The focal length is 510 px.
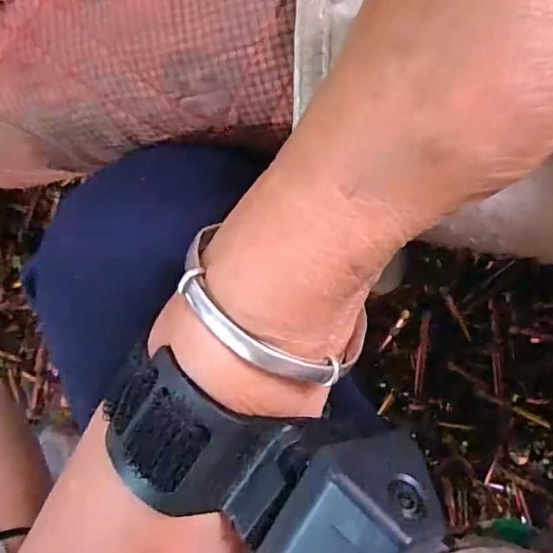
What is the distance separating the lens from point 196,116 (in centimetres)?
20.2

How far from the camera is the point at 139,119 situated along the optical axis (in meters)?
0.21

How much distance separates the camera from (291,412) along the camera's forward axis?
0.15 metres

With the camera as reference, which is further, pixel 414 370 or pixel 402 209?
pixel 414 370

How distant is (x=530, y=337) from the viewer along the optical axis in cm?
55.6

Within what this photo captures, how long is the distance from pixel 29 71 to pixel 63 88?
1.6 cm

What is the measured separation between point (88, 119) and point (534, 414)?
0.54m

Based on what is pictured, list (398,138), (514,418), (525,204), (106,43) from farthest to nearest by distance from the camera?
(514,418)
(106,43)
(525,204)
(398,138)

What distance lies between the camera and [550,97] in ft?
0.30

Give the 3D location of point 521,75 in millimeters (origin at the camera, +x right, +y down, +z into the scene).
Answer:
(48, -39, 89)

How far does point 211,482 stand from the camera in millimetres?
151

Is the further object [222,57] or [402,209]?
[222,57]

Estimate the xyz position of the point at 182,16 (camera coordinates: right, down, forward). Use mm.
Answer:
(-34, -98, 187)

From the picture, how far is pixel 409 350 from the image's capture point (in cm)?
58.9

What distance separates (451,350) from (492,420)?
0.09 metres

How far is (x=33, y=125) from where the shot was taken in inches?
8.98

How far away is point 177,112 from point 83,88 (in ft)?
0.12

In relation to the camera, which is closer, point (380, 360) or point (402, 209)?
point (402, 209)

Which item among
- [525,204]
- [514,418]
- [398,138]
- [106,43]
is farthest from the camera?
[514,418]

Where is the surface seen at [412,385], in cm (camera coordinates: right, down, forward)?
(15.8, 12.3, 57.9)

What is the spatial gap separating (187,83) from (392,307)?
0.44 meters

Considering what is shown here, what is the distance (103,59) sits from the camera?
20.0 cm

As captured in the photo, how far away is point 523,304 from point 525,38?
533mm
